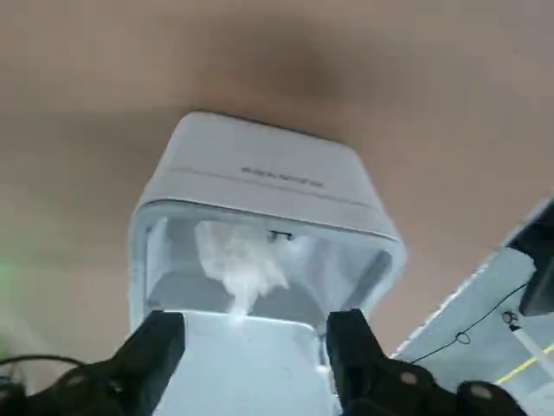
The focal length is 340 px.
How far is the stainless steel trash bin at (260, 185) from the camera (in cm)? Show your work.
True span ~ 14.5 cm
Edges: (130, 264), (403, 264)
Apparent span = 403 - 130 = 273 px
Distance = focal length * true span / apparent span = 340 * 14.5 / 273 = 18.1 cm
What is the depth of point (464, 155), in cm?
28.3
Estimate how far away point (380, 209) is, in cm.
19.8
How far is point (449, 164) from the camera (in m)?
0.288
